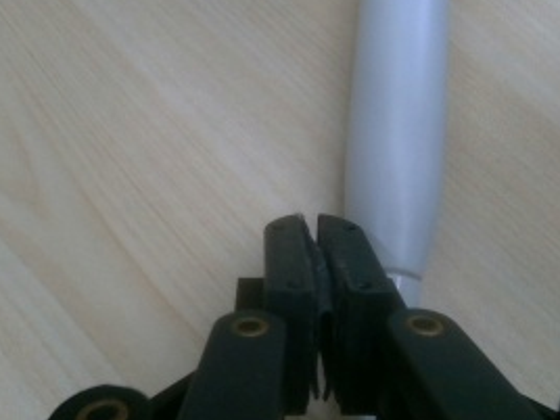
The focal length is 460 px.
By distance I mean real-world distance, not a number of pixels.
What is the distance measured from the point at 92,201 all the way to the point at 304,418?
0.263 feet

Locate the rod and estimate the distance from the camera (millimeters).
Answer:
[398,105], 122 millimeters

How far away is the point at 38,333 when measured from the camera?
11.3 centimetres

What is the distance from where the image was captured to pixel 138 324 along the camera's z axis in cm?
11.6

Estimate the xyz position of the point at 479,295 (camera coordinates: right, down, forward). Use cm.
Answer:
(5.3, 2.3, 12.3)

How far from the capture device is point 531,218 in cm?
13.1

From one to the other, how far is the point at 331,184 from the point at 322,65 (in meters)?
0.04

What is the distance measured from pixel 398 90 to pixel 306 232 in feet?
0.17

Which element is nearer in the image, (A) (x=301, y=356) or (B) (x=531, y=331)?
(A) (x=301, y=356)

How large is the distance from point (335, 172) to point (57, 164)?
0.08 metres

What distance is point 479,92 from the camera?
143 millimetres

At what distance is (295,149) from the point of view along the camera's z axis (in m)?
0.13

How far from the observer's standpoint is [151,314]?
11.7cm

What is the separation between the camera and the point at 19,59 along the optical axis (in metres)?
0.14

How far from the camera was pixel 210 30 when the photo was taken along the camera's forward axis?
146mm

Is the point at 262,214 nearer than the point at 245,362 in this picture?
No

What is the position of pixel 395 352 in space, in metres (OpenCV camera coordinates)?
(0.017, 0.020, 0.065)

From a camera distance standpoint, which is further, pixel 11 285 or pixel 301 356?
pixel 11 285
